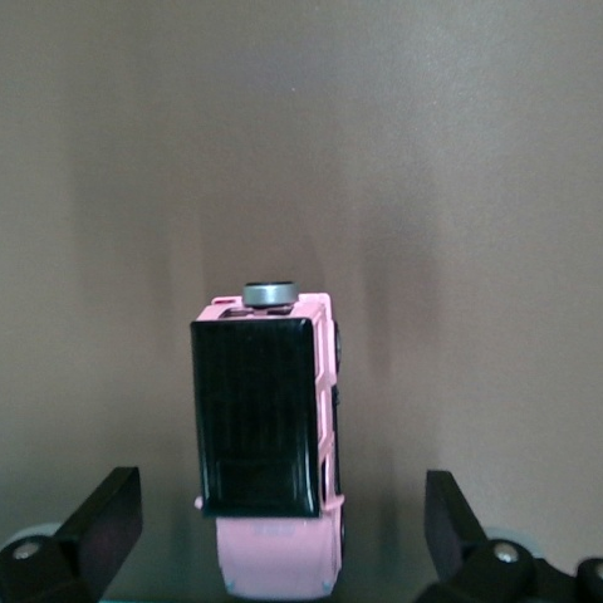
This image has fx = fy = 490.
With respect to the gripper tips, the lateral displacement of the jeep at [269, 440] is 4 mm to the left.
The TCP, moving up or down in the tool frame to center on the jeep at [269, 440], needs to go 23 mm up.
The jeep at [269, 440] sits 140 mm from the camera.
